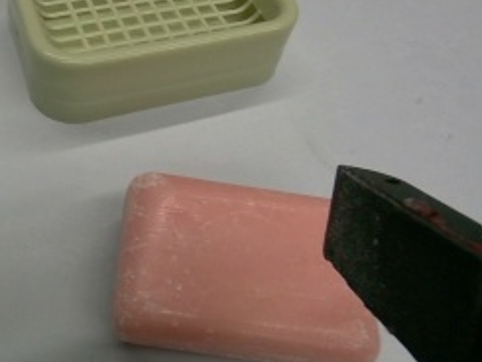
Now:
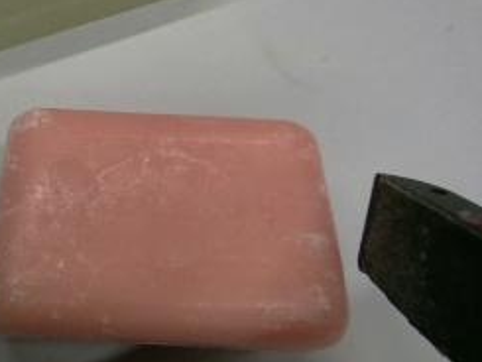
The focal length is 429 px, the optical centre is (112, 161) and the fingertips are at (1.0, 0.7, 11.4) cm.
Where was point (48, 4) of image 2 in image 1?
[143, 90]
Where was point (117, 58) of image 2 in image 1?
[193, 135]
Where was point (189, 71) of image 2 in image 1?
[249, 151]
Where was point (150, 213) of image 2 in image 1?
[241, 256]
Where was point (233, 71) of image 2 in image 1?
[282, 155]
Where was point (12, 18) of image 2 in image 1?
[115, 97]
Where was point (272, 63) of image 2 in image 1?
[312, 151]
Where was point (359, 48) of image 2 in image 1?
[378, 145]
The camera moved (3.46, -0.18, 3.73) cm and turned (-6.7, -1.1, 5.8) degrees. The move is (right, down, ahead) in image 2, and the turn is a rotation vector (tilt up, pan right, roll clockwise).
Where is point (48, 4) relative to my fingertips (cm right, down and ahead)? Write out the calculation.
Same point in image 1: (143, 90)
Lens distortion: small
With the camera's turn undone = (143, 90) rotated by (6.7, 1.1, -5.8) degrees = (142, 34)
Shift in x = 142 − 48 = 94 px
Pixels from centre = 142 − 112 = 30 px
Depth = (focal length × move right − pixels from centre × move ahead) / shift = (429 × 3.46 − 30 × 3.73) / 94 = (1484.34 − 111.9) / 94 = 1372.44 / 94 = 14.6 cm
Right of the camera = (x − centre x) × depth / focal length = (48 − 112) × 14.6 / 429 = -2.2 cm
Down from the camera = (y − centre y) × depth / focal length = (4 − 161) × 14.6 / 429 = -5.3 cm
From the fingertips = (right, down, depth) − fingertips = (-2.2, -5.3, 14.6) − (1.0, 0.7, 11.4) = (-3.2, -6.0, 3.2) cm
Between the fingers? no
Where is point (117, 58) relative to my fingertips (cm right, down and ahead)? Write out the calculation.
Same point in image 1: (193, 135)
Lens distortion: small
With the camera's turn undone = (193, 135) rotated by (6.7, 1.1, -5.8) degrees = (197, 75)
Shift in x = 197 − 117 = 80 px
Pixels from centre = 197 − 112 = 85 px
Depth = (focal length × move right − pixels from centre × move ahead) / shift = (429 × 3.46 − 85 × 3.73) / 80 = (1484.34 − 317.05) / 80 = 1167.29 / 80 = 14.6 cm
Right of the camera = (x − centre x) × depth / focal length = (117 − 112) × 14.6 / 429 = 0.2 cm
Down from the camera = (y − centre y) × depth / focal length = (58 − 161) × 14.6 / 429 = -3.5 cm
From the fingertips = (right, down, depth) − fingertips = (0.2, -3.5, 14.6) − (1.0, 0.7, 11.4) = (-0.8, -4.2, 3.2) cm
Between the fingers? no
